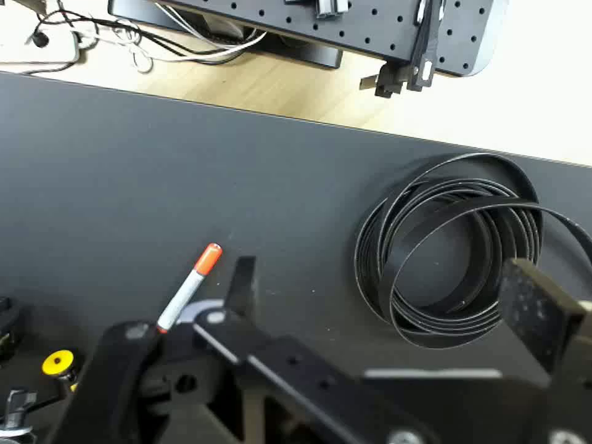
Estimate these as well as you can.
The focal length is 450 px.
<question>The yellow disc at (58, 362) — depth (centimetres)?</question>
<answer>Roughly 53.4 centimetres.</answer>
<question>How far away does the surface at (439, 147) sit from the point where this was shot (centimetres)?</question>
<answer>Roughly 54.9 centimetres.</answer>
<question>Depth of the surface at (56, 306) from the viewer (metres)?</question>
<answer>Roughly 0.552 metres.</answer>
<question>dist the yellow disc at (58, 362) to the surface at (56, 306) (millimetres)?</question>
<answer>Roughly 67 millimetres.</answer>
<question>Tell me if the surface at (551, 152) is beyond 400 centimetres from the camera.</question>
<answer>No.</answer>
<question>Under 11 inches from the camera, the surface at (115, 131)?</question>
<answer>No.</answer>
